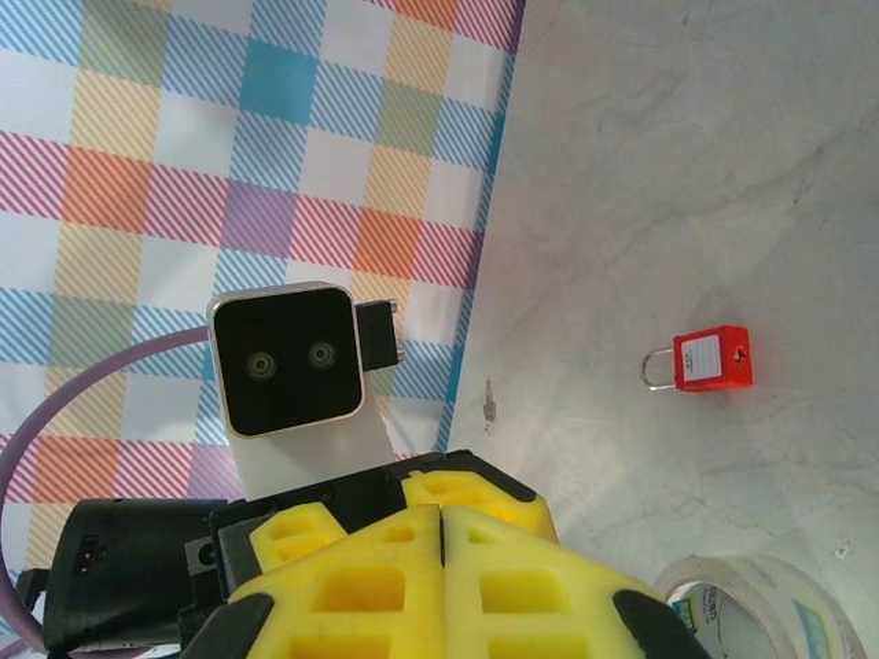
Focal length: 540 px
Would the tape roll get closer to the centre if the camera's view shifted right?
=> yes
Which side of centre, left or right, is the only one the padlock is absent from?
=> left
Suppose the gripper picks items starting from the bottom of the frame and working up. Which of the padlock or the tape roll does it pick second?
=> the padlock
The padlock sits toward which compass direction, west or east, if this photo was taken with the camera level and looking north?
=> east
